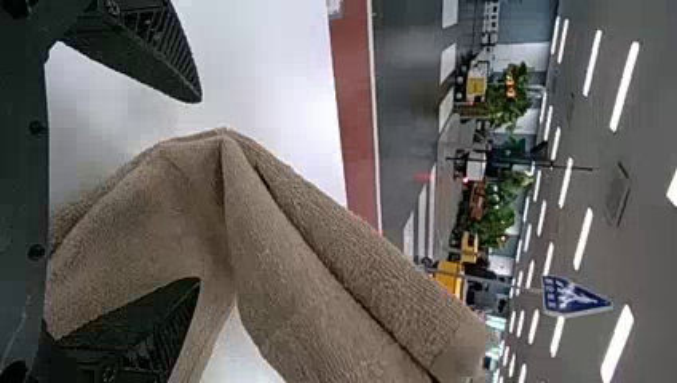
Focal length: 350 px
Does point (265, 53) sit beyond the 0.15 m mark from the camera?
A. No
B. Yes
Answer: B
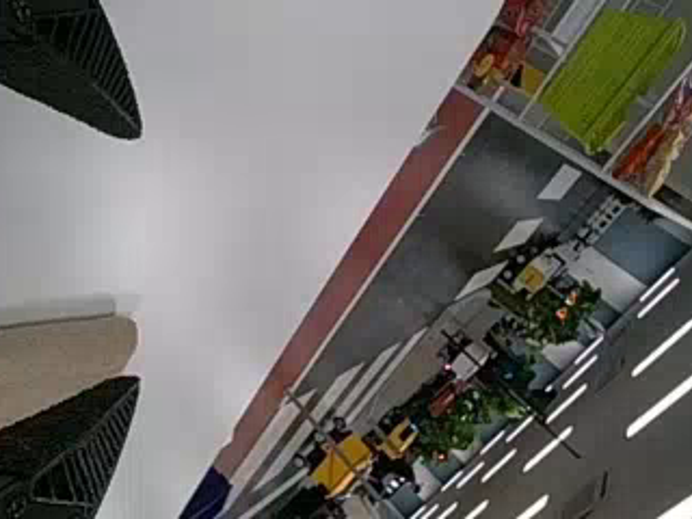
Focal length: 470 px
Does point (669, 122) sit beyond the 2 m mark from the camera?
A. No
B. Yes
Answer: A
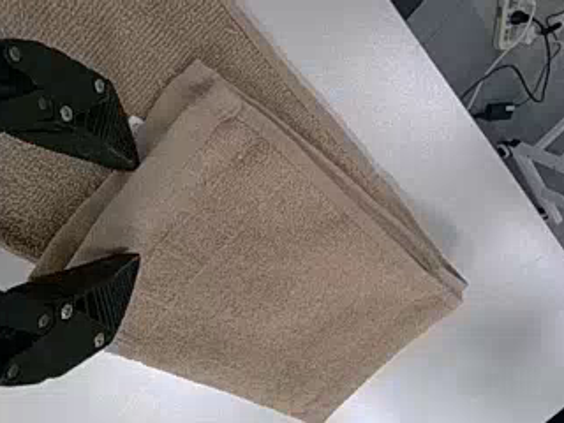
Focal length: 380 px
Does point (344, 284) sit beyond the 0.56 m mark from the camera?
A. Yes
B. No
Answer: B
